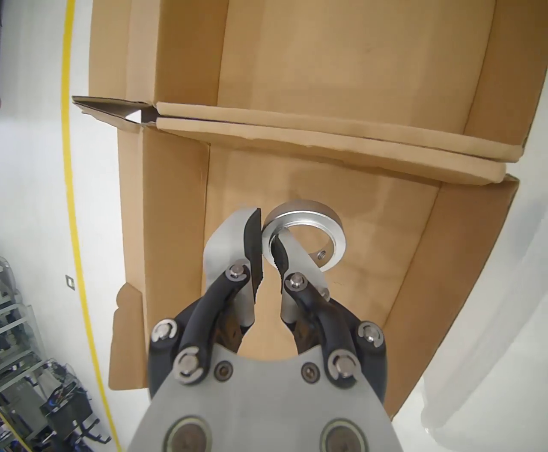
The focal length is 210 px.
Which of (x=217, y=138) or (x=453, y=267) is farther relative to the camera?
(x=217, y=138)

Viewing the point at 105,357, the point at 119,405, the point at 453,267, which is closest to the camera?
the point at 453,267

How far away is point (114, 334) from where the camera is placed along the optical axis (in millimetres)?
325

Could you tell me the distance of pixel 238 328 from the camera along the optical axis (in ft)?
0.317

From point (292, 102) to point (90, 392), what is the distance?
3.668 meters

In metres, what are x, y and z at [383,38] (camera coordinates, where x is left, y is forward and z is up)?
(-0.085, 0.137, 0.137)

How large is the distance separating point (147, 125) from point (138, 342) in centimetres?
31.6

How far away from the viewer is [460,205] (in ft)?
0.389

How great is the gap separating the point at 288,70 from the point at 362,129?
0.347 feet

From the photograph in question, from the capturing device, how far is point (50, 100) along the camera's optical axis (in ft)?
4.164

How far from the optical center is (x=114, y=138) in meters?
1.160

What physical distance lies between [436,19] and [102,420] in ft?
13.614

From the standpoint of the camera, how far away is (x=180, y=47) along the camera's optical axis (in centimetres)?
14.7

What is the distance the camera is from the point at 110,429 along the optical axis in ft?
7.877

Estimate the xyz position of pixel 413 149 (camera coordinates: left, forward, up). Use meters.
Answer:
(-0.071, 0.096, 0.038)

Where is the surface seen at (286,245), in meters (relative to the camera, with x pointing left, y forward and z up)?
(-0.011, 0.109, -0.009)

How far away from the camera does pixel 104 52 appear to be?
10.41 inches

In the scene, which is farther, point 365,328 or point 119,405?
point 119,405

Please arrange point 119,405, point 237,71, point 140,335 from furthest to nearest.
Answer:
point 119,405 → point 140,335 → point 237,71

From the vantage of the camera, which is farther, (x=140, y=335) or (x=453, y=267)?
(x=140, y=335)

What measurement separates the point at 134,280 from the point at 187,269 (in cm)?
26.9

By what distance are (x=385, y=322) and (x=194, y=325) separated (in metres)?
0.184

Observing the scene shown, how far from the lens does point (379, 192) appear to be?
0.532 feet
